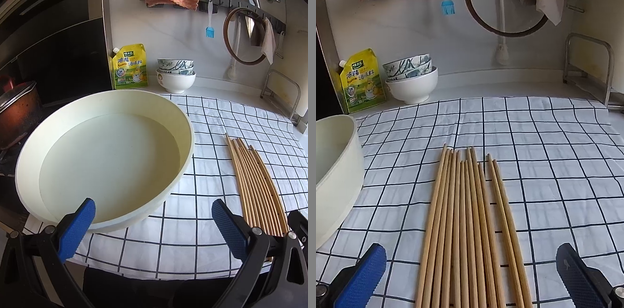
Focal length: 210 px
How far is the spot at pixel 506,142 away from the checked cloth at 556,178?
Answer: 4.1 inches.
Of the checked cloth at 556,178 and the spot at pixel 321,277, which one is farther from the camera?
Answer: The checked cloth at 556,178.
What's the z-distance of the spot at pixel 420,40 from the camera?
Answer: 20.4 inches.
Give the depth of the spot at pixel 623,186 relative to the camera.
Answer: 9.3 inches.
I want to know how far the spot at pixel 359,128 is from the camera.
Answer: 17.5 inches.
